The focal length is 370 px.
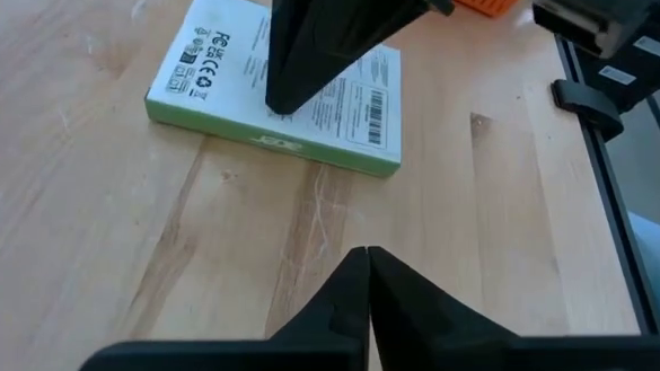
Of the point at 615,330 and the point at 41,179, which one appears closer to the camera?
the point at 41,179

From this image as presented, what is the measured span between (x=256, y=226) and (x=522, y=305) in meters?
0.128

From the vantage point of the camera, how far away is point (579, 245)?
198 mm

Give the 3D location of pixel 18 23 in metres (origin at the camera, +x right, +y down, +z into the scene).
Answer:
(-0.145, -0.076, 0.171)

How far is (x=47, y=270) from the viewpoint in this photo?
0.405 feet

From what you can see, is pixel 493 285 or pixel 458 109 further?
pixel 458 109

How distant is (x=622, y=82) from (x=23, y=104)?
576 millimetres

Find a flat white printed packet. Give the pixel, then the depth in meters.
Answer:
[211,65], 0.173 meters

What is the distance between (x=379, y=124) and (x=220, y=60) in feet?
0.272

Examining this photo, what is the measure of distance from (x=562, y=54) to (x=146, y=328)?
351 mm

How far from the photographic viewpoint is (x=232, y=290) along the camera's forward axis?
0.449 ft

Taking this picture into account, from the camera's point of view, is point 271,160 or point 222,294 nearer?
point 222,294

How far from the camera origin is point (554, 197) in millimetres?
212

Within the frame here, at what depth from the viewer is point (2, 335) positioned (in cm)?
11.1

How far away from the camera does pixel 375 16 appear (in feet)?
0.468

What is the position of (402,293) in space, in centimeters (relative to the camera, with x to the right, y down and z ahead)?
(1.5, 2.2, 7.4)

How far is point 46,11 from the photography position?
179 mm

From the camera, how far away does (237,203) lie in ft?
0.510
